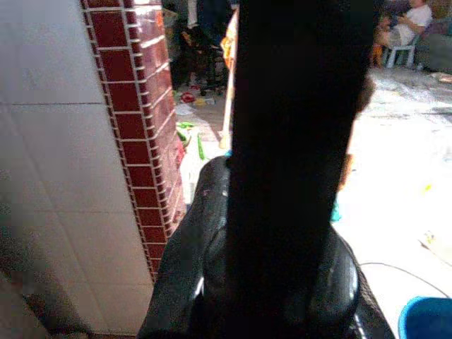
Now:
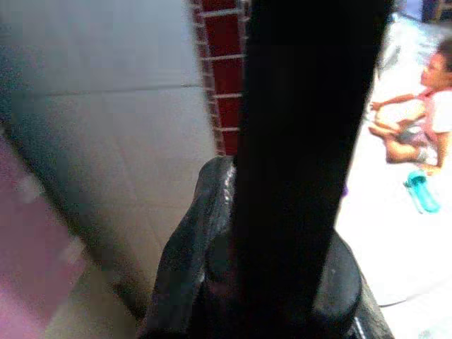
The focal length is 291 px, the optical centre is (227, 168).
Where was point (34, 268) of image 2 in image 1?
out of view
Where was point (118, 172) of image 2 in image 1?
[30, 182]
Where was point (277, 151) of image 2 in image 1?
on the gripper
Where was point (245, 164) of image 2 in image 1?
on the gripper
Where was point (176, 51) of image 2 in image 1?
[77, 73]
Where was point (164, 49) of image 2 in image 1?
[65, 71]
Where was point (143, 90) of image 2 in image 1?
[49, 105]
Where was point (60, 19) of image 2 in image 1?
out of view
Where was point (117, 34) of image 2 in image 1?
[22, 56]
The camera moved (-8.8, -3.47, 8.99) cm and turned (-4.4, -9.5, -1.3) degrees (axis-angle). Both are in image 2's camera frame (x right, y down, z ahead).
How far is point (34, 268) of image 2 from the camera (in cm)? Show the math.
Match in image 1: out of view, so can't triangulate
Estimated depth ≈ 41.4 cm
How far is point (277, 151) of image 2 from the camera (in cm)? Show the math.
Match in image 1: it moves with the camera, so can't triangulate
Estimated depth ≈ 4.6 cm
